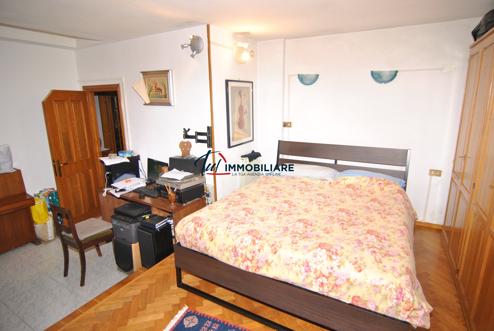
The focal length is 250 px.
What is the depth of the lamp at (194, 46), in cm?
284.4
